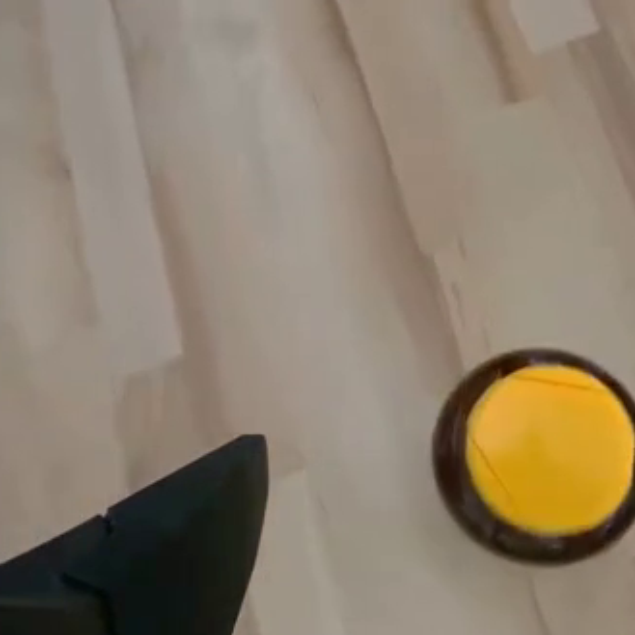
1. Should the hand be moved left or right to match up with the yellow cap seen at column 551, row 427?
right
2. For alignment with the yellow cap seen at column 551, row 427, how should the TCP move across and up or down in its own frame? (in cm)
right: 3.2 centimetres, down: 2.4 centimetres
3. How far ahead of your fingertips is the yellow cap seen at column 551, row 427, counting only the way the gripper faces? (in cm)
5.9 centimetres
